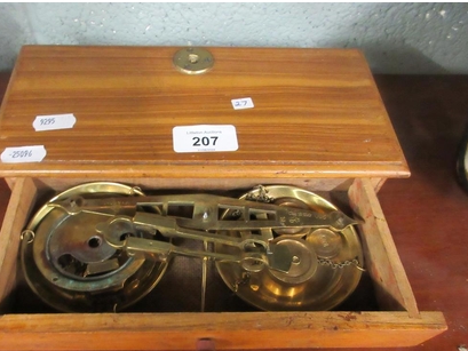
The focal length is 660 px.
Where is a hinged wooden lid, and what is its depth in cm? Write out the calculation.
Pixel: (169, 97)
Endpoints: (1, 111), (389, 121)
Size in pixels = √((389 - 1)² + (121 - 111)²) = 388 px
Actual size ≈ 23.8 cm
Distance = focal length · actual size / size in pixels = 660 · 23.8 / 388 = 40.5 cm
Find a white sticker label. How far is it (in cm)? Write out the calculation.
Pixel: (205, 138)
Endpoints: (173, 138), (236, 138)
Size in pixels = 236 - 173 = 63 px
Actual size ≈ 3.7 cm
Distance = focal length · actual size / size in pixels = 660 · 3.7 / 63 = 38.8 cm
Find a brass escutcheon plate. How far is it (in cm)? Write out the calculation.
Pixel: (193, 60)
Endpoints: (173, 61), (213, 60)
Size in pixels = √((213 - 173)² + (61 - 60)²) = 40 px
Actual size ≈ 2.6 cm
Distance = focal length · actual size / size in pixels = 660 · 2.6 / 40 = 42.9 cm
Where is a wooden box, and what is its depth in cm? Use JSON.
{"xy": [137, 149], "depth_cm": 38.7}
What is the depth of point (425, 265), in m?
0.402
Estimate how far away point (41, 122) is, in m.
0.398
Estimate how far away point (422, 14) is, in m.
0.484
